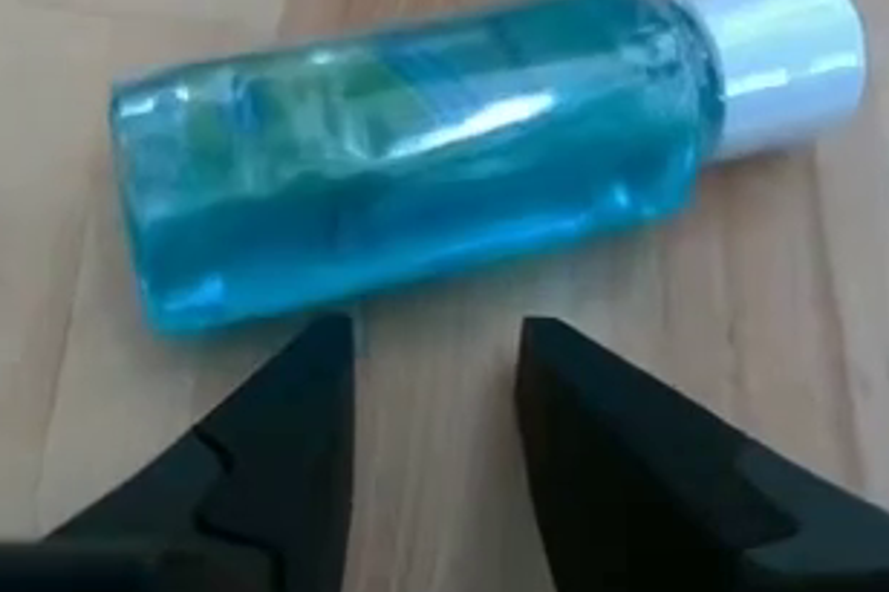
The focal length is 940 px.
Question: What does the blue bottle at <344, 166> measure across, in mm?
Answer: 29 mm

Question: Depth to the blue bottle at <344, 166>, please. Report lengths in mm.
Answer: 102 mm

Question: Please, the length of the blue bottle at <344, 166>, in mm?
Answer: 91 mm

